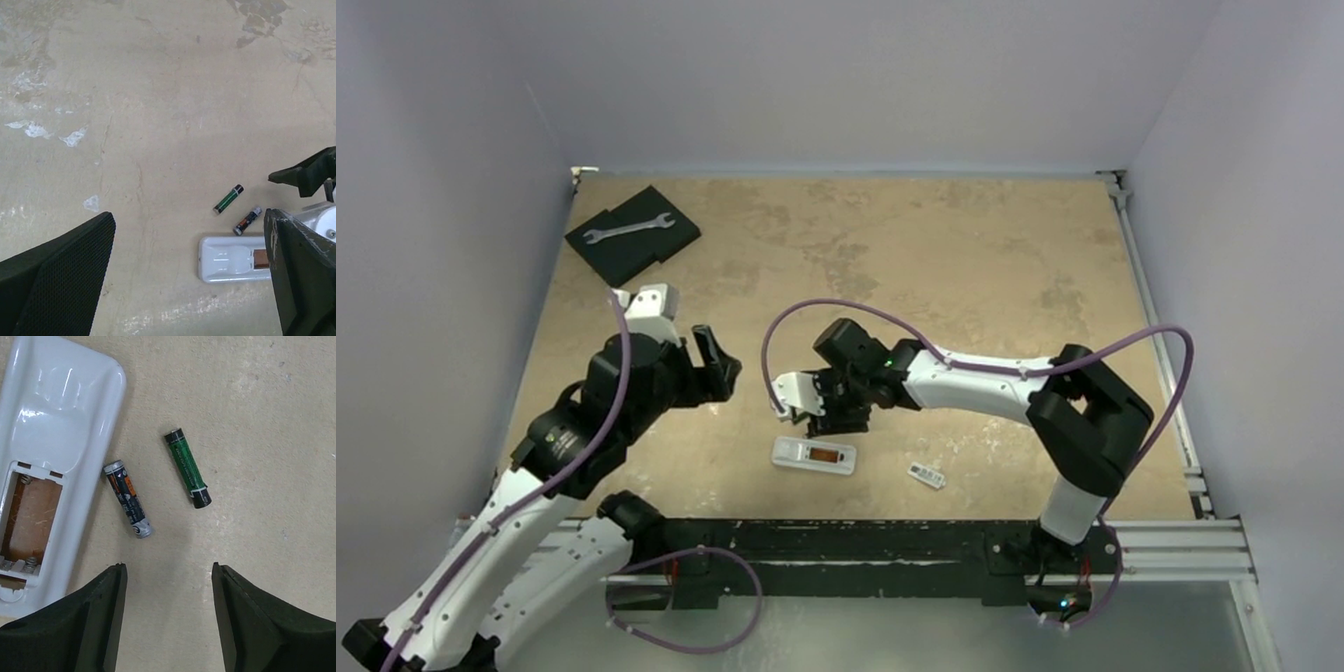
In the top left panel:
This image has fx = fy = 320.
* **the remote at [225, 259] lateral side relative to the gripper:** right
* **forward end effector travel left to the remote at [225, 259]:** 0.068 m
